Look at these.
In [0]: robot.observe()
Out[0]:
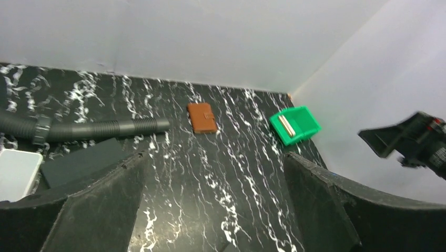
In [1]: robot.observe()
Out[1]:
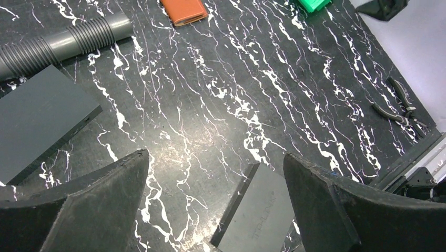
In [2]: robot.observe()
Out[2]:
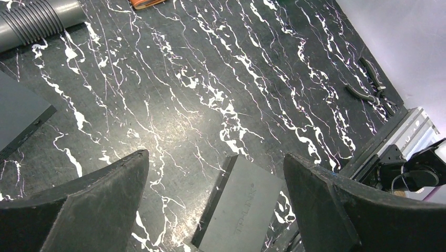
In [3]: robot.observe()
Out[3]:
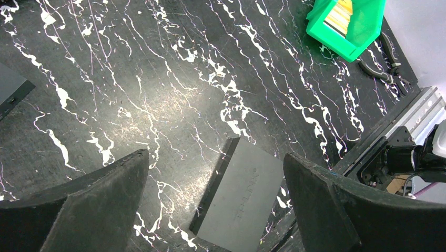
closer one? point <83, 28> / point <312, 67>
point <83, 28>
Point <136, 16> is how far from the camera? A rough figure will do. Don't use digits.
thirty-five centimetres
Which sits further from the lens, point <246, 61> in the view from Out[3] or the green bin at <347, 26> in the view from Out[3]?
the green bin at <347, 26> in the view from Out[3]
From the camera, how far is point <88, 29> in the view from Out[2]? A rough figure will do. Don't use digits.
thirty-seven centimetres
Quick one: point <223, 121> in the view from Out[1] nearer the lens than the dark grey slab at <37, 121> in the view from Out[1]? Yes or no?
no
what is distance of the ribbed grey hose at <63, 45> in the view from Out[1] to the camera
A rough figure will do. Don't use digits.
thirty-five centimetres
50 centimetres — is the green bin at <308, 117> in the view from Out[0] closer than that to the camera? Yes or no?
no
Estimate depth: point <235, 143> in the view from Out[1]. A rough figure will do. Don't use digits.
forty-three centimetres
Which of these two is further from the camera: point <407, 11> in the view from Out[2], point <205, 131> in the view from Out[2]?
point <407, 11> in the view from Out[2]
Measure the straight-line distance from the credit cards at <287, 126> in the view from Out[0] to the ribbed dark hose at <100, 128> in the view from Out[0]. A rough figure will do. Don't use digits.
sixty-one centimetres
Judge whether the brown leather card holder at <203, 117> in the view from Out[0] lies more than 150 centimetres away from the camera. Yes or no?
no
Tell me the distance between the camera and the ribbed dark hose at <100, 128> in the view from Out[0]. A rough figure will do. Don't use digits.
fifty-three centimetres
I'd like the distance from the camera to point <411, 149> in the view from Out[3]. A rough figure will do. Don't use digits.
forty-five centimetres
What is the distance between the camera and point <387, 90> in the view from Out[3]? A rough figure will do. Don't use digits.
fifty-four centimetres
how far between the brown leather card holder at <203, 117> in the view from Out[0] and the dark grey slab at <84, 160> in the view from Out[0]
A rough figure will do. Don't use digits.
thirty-six centimetres
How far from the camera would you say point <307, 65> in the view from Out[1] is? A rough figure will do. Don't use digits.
fifty-four centimetres
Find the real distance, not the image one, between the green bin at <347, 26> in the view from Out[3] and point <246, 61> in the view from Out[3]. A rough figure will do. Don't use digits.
twenty-seven centimetres
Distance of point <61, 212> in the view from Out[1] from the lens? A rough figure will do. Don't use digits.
seven centimetres
